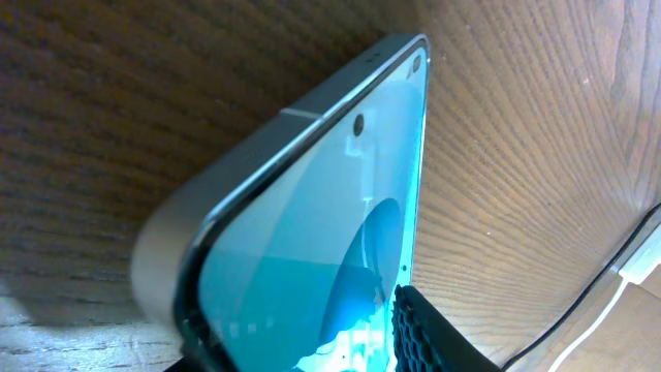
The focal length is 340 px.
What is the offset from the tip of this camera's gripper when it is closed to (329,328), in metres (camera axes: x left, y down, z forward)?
(0.000, 0.003, -0.008)

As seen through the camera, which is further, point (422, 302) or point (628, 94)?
point (628, 94)

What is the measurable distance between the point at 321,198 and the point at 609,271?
556mm

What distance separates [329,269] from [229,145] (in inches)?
1.43

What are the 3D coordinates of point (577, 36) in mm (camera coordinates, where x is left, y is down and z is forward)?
(-85, -52, 115)

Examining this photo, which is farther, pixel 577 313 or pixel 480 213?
pixel 577 313

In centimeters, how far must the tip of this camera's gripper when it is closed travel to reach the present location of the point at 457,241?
7.4

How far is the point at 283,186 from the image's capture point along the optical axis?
61 mm

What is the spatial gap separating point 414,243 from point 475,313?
128 mm

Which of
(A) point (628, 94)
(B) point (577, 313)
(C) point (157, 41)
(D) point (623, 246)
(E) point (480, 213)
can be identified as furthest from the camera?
(B) point (577, 313)

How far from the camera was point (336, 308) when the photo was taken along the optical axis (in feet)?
0.283

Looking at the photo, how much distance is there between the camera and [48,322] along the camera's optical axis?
2.53 inches

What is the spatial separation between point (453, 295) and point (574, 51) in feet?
0.398

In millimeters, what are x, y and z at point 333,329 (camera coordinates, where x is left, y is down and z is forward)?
(0, 37, 88)

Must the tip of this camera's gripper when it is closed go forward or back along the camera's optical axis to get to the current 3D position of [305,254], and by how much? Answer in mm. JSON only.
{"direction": "back", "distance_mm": 24}

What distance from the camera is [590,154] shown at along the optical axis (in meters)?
0.181

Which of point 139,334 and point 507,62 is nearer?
point 139,334

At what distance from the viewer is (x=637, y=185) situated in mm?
282

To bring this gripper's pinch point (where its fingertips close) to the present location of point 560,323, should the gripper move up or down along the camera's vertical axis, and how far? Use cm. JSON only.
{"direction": "down", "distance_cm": 14.5}

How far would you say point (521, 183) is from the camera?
0.495 ft

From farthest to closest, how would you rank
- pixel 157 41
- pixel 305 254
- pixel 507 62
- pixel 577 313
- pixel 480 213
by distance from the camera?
pixel 577 313
pixel 480 213
pixel 507 62
pixel 305 254
pixel 157 41

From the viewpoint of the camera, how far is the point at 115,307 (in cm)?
7.0

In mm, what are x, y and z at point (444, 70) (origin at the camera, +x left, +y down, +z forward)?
(-29, -31, 88)

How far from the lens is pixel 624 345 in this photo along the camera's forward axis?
80.7 centimetres

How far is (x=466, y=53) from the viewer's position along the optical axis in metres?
0.089

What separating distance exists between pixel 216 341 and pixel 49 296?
0.105 feet
